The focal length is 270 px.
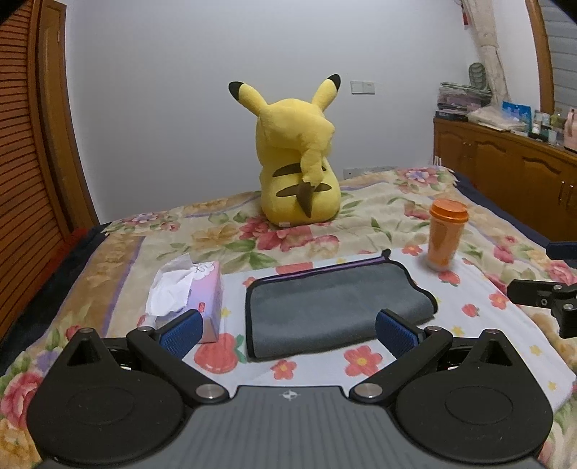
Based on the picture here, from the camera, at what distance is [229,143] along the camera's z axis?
1.574 m

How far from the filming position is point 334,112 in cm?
158.1

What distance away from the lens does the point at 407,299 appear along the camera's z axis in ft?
1.348

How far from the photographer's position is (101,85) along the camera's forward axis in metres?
1.166

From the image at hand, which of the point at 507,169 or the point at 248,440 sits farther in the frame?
the point at 507,169

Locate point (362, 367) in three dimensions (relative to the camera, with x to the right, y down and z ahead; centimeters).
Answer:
(9.5, 15.9, 33.2)

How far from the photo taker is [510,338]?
313 mm

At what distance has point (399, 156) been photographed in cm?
179.0

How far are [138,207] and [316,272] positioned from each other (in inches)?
64.19

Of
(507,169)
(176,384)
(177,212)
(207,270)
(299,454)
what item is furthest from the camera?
(507,169)

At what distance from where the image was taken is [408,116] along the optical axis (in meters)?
1.639

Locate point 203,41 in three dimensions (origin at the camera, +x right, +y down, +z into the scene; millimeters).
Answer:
(-545, -1283, 1203)

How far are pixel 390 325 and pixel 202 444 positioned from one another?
10.5 centimetres

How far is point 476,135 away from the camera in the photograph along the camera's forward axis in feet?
4.211

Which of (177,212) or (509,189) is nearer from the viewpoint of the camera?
(177,212)

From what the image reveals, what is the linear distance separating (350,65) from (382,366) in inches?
69.91

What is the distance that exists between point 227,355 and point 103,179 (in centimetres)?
178.6

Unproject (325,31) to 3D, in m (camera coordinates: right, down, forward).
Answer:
(0.215, -1.408, 1.287)

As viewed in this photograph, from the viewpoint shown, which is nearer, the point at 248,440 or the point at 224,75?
the point at 248,440

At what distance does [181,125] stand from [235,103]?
36.9 cm

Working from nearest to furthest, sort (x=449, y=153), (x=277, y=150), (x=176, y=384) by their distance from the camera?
(x=176, y=384) → (x=277, y=150) → (x=449, y=153)

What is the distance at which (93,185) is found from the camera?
4.879 ft

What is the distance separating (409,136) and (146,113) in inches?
71.87
